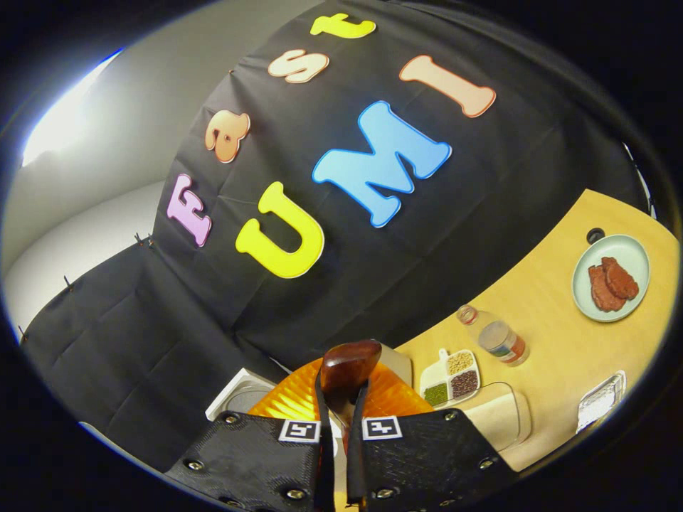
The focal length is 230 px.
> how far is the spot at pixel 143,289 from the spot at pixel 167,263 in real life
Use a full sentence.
As the crow flies, the spot at pixel 167,263 to the spot at pixel 143,289 is 23.3 cm.
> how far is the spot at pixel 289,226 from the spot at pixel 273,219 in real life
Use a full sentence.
As the crow flies, the spot at pixel 273,219 to the spot at pixel 289,226 is 6.5 cm.
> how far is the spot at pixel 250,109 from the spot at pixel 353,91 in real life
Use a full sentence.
As the crow flies, the spot at pixel 353,91 to the spot at pixel 250,109 is 38.5 cm.
